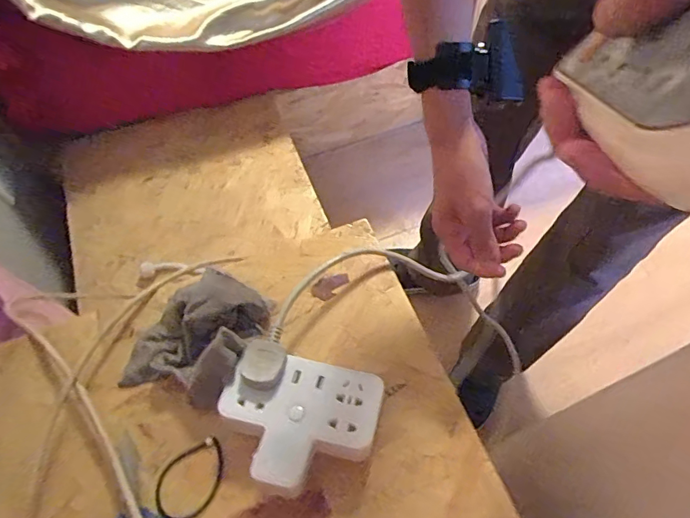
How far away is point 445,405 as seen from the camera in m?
0.447

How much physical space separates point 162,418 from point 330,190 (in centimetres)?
89.4

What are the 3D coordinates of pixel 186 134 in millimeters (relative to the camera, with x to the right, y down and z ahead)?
(-324, -257, 991)

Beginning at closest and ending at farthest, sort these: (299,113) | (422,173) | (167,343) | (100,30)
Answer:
(167,343) < (100,30) < (299,113) < (422,173)

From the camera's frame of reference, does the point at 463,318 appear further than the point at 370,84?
No

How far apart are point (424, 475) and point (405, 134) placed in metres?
1.128

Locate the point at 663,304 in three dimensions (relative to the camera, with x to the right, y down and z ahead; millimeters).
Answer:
(719, 101, 1009)

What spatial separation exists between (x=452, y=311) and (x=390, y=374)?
23.25 inches

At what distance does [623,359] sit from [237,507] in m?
0.882

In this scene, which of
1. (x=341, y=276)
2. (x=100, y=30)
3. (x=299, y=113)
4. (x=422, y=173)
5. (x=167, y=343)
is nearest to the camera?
(x=167, y=343)

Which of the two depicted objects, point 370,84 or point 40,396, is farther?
point 370,84

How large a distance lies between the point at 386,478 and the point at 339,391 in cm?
8.8

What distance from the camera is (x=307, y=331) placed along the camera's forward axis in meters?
0.496

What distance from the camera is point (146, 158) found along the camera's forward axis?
0.960 metres

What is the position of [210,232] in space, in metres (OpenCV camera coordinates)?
(-0.245, -0.049, 0.883)

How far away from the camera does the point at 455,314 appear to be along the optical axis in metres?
1.026

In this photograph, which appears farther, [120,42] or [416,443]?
[120,42]

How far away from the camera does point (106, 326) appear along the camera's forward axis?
49.1cm

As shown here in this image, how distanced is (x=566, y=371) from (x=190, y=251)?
788 millimetres

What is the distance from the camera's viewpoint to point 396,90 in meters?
1.249

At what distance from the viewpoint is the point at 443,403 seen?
44.9 centimetres

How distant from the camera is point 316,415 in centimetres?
41.2

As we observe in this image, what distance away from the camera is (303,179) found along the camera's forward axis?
94.0 centimetres
